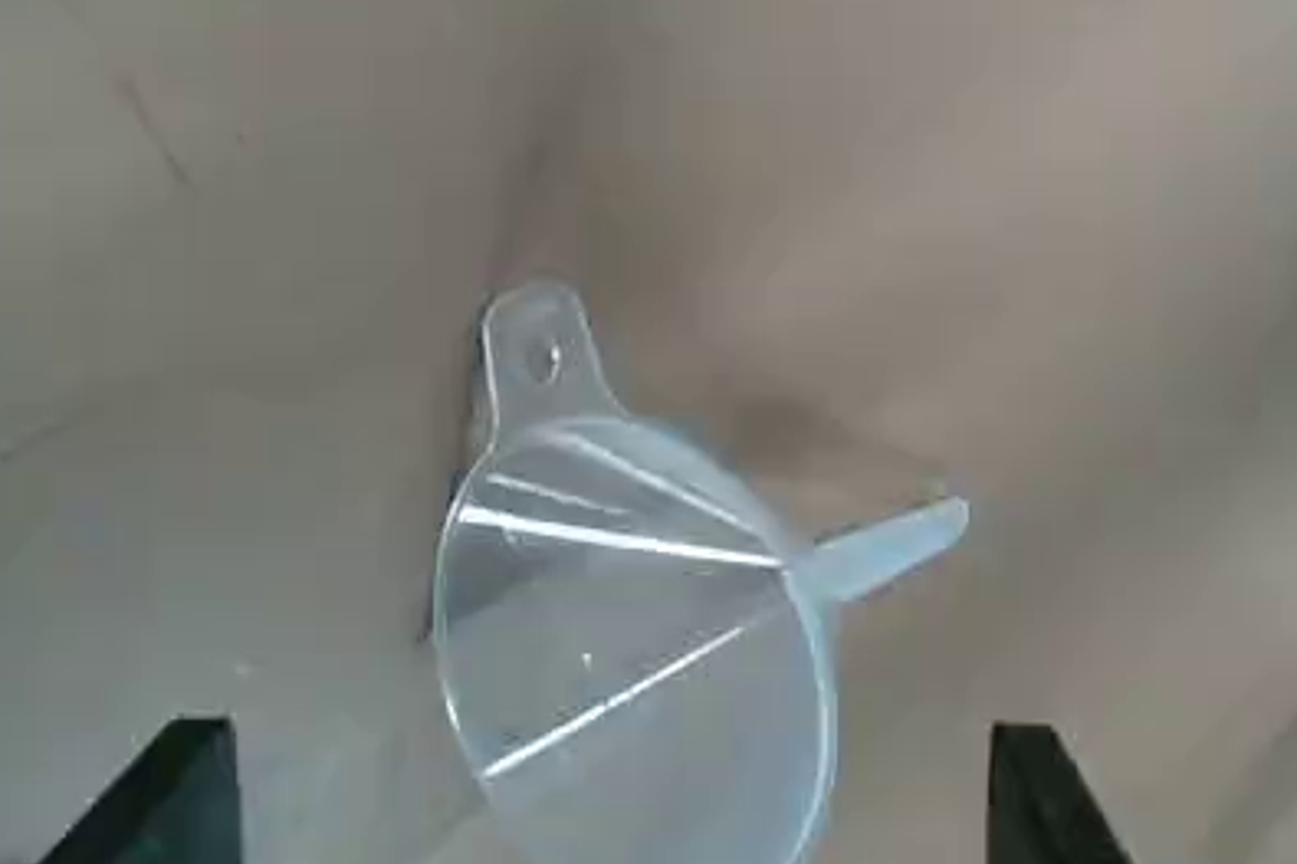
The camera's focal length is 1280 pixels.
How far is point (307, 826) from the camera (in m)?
0.243
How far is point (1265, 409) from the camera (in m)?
0.379
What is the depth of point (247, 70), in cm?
18.7
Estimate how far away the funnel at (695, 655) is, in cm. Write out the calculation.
True size ≈ 7.9 cm
Endpoints: (445, 530), (836, 726)
Size in the image = sqrt((836 - 445)^2 + (726 - 530)^2) = 437 px
Distance = focal length * true size / size in the image = 1280 * 7.9 / 437 = 23.1 cm
